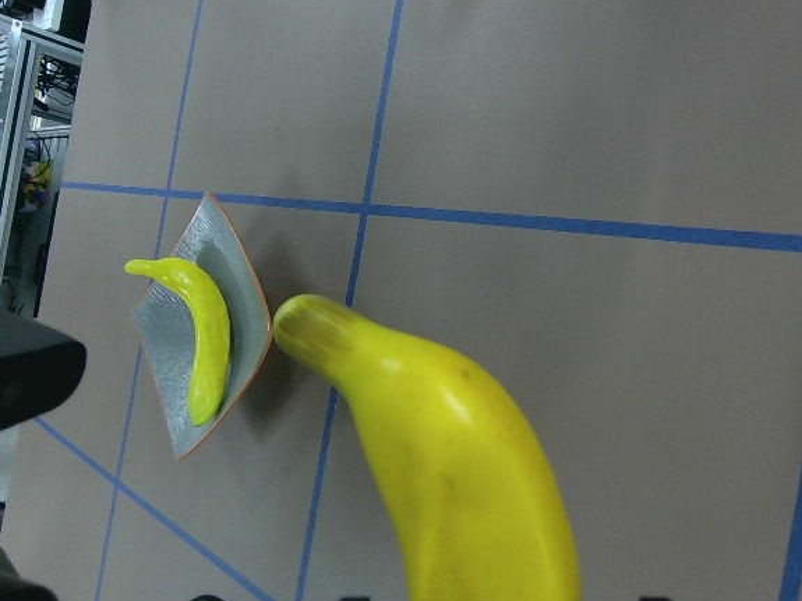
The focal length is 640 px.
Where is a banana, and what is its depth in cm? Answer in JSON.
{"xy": [456, 459], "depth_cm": 18.5}
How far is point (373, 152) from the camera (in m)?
0.615
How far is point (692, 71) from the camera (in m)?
0.422
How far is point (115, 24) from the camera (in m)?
1.056
